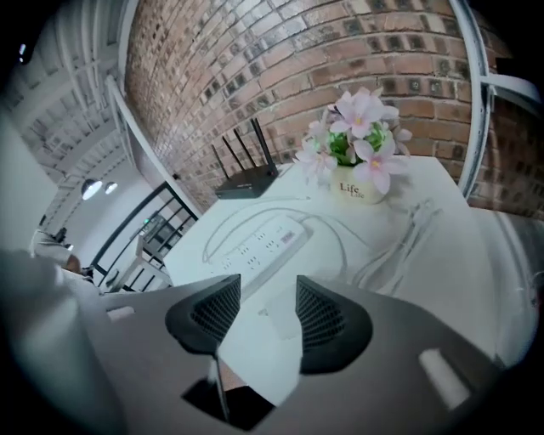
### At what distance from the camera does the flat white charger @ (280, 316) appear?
Somewhere near 5.9 inches.

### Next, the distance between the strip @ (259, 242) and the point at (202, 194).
approx 55.7 inches

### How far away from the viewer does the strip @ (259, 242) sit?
It's 9.2 inches away.

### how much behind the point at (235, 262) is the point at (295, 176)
The gap is 8.0 inches.

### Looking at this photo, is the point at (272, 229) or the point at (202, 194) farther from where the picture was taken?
The point at (202, 194) is farther.

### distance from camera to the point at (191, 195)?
Maybe 64.7 inches.

